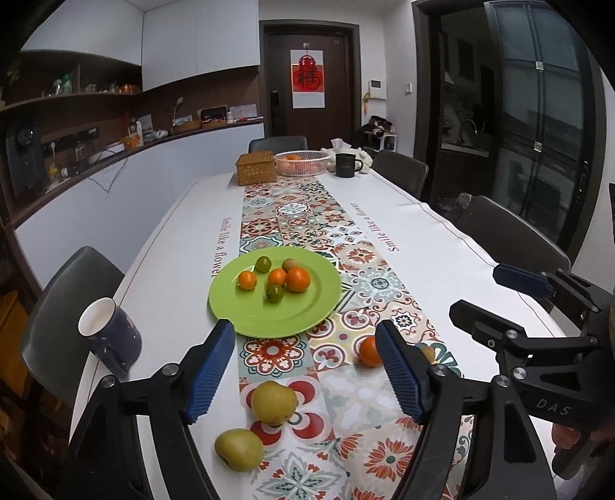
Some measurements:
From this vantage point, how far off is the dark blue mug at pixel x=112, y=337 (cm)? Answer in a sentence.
The camera is separated from the dark blue mug at pixel x=112, y=337 by 23 cm.
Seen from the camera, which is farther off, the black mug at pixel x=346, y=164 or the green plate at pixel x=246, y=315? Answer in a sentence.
Of the black mug at pixel x=346, y=164 and the green plate at pixel x=246, y=315, the more distant from the viewpoint is the black mug.
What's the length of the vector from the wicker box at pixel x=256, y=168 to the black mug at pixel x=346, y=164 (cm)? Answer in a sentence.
The distance from the wicker box at pixel x=256, y=168 to the black mug at pixel x=346, y=164 is 36 cm.
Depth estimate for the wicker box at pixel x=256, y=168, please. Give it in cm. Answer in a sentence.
The distance between the lens and the wicker box at pixel x=256, y=168 is 87 cm.
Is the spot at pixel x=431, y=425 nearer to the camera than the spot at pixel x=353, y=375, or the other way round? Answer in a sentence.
Checking the spot at pixel x=353, y=375 against the spot at pixel x=431, y=425, the one with less depth is the spot at pixel x=431, y=425.
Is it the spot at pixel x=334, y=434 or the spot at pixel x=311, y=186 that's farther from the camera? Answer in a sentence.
Between the spot at pixel x=334, y=434 and the spot at pixel x=311, y=186, the more distant from the lens is the spot at pixel x=311, y=186.
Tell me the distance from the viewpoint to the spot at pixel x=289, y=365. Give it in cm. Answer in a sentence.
The spot at pixel x=289, y=365 sits 28 cm from the camera.
